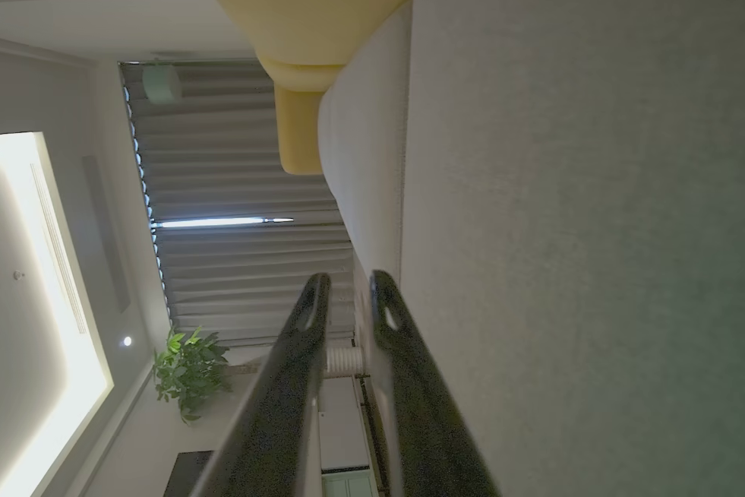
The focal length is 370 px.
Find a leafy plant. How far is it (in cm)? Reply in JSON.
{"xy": [190, 362], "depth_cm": 332.6}
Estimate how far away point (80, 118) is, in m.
3.055
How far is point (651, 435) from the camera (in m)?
0.111
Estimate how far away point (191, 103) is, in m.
3.356
